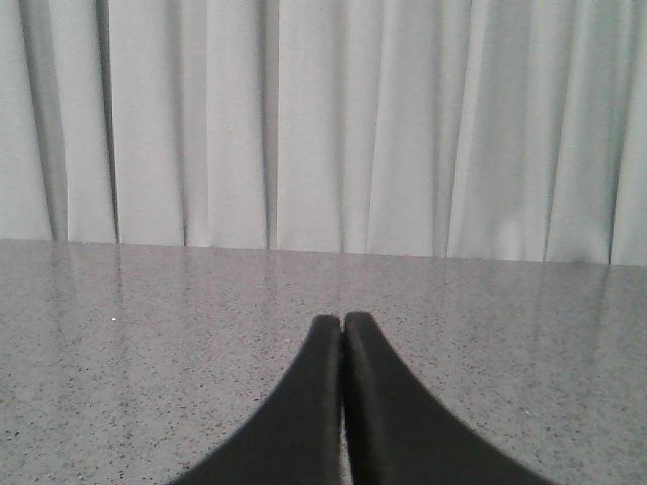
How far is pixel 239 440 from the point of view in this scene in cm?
6.9

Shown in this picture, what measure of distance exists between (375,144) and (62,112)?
0.485 metres

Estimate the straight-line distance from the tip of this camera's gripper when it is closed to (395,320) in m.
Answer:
0.414

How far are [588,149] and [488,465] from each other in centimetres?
75.6

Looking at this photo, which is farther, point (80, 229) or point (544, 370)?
point (80, 229)

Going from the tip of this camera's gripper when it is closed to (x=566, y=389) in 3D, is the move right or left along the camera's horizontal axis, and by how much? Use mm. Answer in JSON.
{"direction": "right", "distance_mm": 199}

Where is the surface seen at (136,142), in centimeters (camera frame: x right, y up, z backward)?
(-26.7, 12.0, -76.5)

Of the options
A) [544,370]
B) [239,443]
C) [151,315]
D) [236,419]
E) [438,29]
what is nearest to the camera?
[239,443]

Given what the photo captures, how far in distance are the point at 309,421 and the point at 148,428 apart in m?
0.306

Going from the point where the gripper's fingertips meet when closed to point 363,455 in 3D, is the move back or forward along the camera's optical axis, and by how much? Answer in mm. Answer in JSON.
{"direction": "back", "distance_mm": 40}

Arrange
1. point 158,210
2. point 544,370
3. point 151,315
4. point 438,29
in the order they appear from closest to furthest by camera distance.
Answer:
point 544,370, point 151,315, point 438,29, point 158,210

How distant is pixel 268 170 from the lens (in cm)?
75.7

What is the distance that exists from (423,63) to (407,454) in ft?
2.304

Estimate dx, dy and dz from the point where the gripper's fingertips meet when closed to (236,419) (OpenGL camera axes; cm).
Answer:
(-5.3, -10.7, -22.8)

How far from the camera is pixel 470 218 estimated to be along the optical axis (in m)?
0.737

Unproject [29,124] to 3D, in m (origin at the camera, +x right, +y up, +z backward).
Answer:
(-0.443, 0.152, -0.791)

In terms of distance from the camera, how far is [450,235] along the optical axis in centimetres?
74.5

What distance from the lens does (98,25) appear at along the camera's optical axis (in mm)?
766

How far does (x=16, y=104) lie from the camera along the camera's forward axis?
78.4 centimetres

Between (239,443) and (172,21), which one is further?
(172,21)

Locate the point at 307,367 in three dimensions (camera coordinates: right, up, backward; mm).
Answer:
(-1, -26, -91)

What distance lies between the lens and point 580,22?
667 millimetres

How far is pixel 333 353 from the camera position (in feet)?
0.314

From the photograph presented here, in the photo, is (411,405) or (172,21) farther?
(172,21)

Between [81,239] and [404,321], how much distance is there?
21.45 inches

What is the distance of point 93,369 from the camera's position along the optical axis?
0.413m

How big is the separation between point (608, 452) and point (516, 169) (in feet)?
1.596
